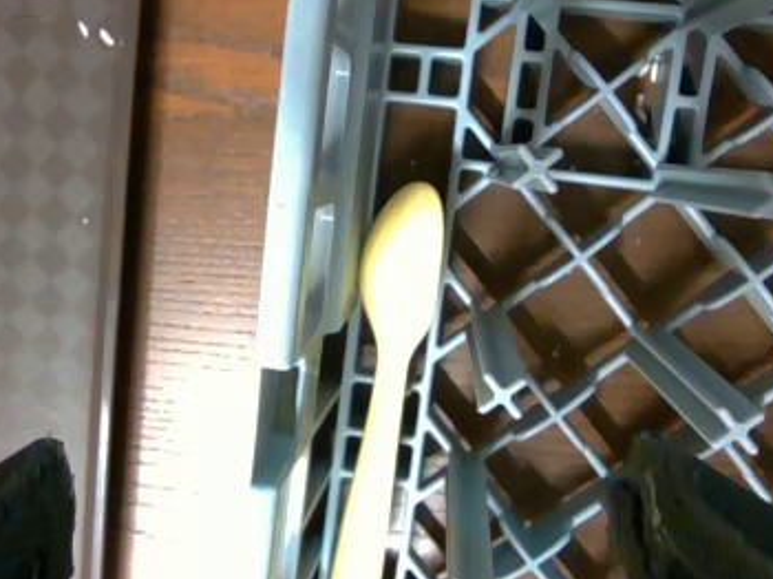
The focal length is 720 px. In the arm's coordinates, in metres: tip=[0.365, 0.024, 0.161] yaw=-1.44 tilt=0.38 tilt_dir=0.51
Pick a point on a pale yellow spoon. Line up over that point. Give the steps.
Pale yellow spoon: pixel (400, 264)
Where the gripper would land: (394, 315)
Gap right in the picture ≈ 0.002 m
Gap up in the picture ≈ 0.016 m
Picture right, in the arm's axes = (cos(yaw), sin(yaw)) = (cos(-1.44), sin(-1.44)) = (0.130, -0.991)
Picture up, in the arm's axes = (-sin(yaw), cos(yaw)) = (0.991, 0.130)
Move = gap right × picture right + gap up × picture up = 0.002 × (0.130, -0.991) + 0.016 × (0.991, 0.130) = (0.016, 0.000) m
Target = tip + move = (0.365, 0.024) + (0.016, 0.000) = (0.381, 0.024) m
Distance to move = √(0.016² + 0.000²) = 0.016 m
Already lined up (within 0.02 m)? 0.016 < 0.02, so yes
